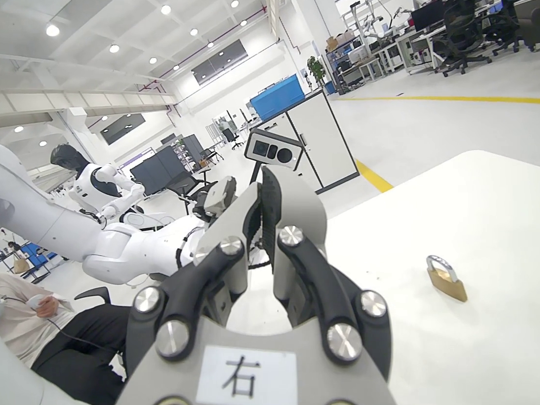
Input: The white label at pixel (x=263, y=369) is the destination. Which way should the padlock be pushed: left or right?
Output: left
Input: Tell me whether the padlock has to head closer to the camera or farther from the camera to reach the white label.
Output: closer
